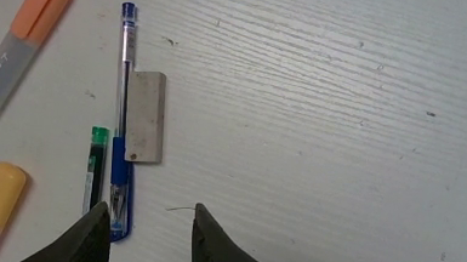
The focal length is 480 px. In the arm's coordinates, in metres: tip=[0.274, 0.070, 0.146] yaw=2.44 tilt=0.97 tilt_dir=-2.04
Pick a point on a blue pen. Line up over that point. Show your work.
Blue pen: pixel (119, 166)
Spot straight below the gripper: (232, 201)
Offset right in the picture ~ -0.069 m
Offset up in the picture ~ 0.020 m
Picture right, in the arm's axes = (cos(yaw), sin(yaw)) = (cos(2.44), sin(2.44)) = (-0.764, 0.645)
Picture up, in the arm's axes = (-sin(yaw), cos(yaw)) = (-0.645, -0.764)
Move = offset right * picture right + offset up * picture up = -0.069 * (-0.764, 0.645) + 0.020 * (-0.645, -0.764) = (0.040, -0.060) m
New position = tip + move = (0.274, 0.070) + (0.040, -0.060) = (0.314, 0.010) m
Distance to move = sqrt(0.040**2 + (-0.060)**2) = 0.072 m
Lined up to begin with (within 0.02 m)? 0.072 >= 0.02, so no
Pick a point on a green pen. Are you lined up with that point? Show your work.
Green pen: pixel (95, 169)
Spot straight below the gripper: (232, 201)
Offset right in the picture ~ -0.086 m
Offset up in the picture ~ 0.019 m
Picture right, in the arm's axes = (cos(yaw), sin(yaw)) = (cos(2.44), sin(2.44)) = (-0.764, 0.645)
Picture up, in the arm's axes = (-sin(yaw), cos(yaw)) = (-0.645, -0.764)
Move = offset right * picture right + offset up * picture up = -0.086 * (-0.764, 0.645) + 0.019 * (-0.645, -0.764) = (0.053, -0.070) m
New position = tip + move = (0.274, 0.070) + (0.053, -0.070) = (0.327, 0.000) m
Distance to move = sqrt(0.053**2 + (-0.070)**2) = 0.088 m
Lined up (within 0.02 m)? 0.088 >= 0.02, so no
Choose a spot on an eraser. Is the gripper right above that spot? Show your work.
Eraser: pixel (147, 84)
Spot straight below the gripper: (232, 201)
Offset right in the picture ~ -0.050 m
Offset up in the picture ~ 0.070 m
Picture right, in the arm's axes = (cos(yaw), sin(yaw)) = (cos(2.44), sin(2.44)) = (-0.764, 0.645)
Picture up, in the arm's axes = (-sin(yaw), cos(yaw)) = (-0.645, -0.764)
Move = offset right * picture right + offset up * picture up = -0.050 * (-0.764, 0.645) + 0.070 * (-0.645, -0.764) = (-0.007, -0.086) m
New position = tip + move = (0.274, 0.070) + (-0.007, -0.086) = (0.267, -0.016) m
Distance to move = sqrt((-0.007)**2 + (-0.086)**2) = 0.086 m
Lined up (within 0.02 m)? 0.086 >= 0.02, so no
